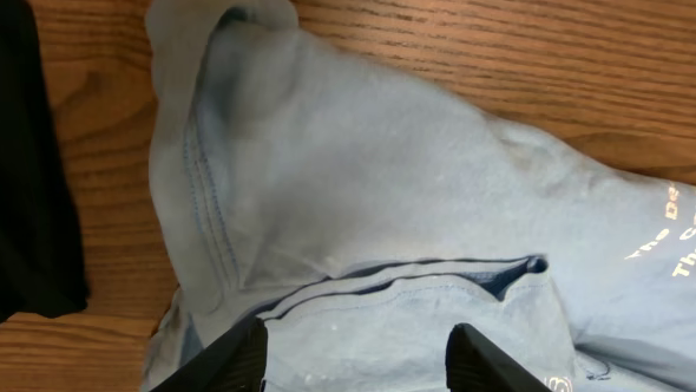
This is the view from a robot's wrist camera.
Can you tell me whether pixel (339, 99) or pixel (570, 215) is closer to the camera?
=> Pixel (339, 99)
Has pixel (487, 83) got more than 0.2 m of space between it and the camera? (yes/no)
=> No
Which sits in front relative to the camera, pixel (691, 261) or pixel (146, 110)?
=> Pixel (146, 110)
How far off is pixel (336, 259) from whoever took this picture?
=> 0.172 m
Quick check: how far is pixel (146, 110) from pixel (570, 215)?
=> 0.191 m
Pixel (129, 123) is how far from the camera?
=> 0.162 m
